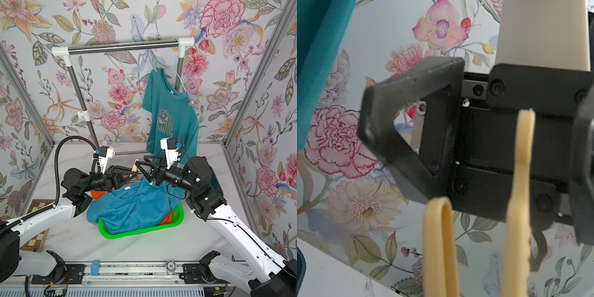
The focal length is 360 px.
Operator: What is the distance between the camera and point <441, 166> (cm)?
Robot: 17 centimeters
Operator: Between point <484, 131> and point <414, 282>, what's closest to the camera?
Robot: point <484, 131>
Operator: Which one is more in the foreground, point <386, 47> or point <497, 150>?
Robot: point <497, 150>
